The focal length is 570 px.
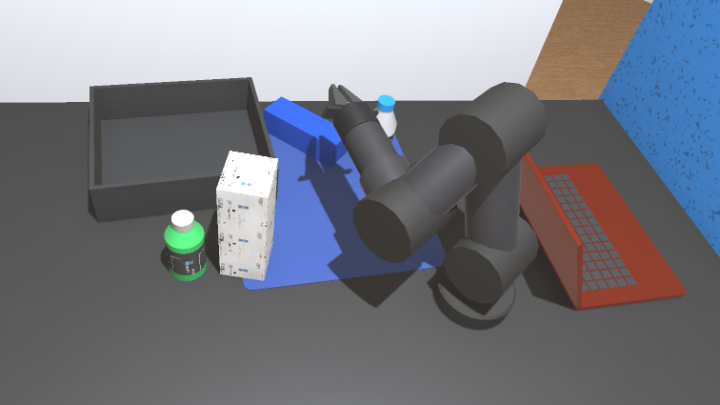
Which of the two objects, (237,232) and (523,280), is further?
(523,280)

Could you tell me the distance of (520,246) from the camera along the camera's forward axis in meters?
0.813

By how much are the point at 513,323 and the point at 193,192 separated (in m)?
0.546

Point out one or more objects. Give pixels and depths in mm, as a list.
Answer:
- laptop (602, 232): 1045 mm
- block (304, 131): 1048 mm
- bottle (185, 247): 804 mm
- bin (169, 143): 1043 mm

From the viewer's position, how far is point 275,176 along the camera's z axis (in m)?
0.799

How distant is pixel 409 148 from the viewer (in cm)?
114.1

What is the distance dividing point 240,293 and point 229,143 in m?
0.328

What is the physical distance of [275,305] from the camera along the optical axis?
2.810ft

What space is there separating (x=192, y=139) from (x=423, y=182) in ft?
1.711

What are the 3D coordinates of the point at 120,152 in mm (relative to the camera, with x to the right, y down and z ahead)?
(-422, -87, 1009)

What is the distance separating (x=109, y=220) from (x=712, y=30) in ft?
3.641

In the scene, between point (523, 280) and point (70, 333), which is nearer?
point (70, 333)

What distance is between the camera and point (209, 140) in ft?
3.490

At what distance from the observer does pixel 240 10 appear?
1.366 meters

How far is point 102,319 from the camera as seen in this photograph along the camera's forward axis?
80.0cm

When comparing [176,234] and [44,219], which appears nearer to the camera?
[176,234]

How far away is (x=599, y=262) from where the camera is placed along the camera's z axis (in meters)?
0.994

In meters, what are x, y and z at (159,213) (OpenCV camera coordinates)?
(-0.326, 0.019, 0.933)
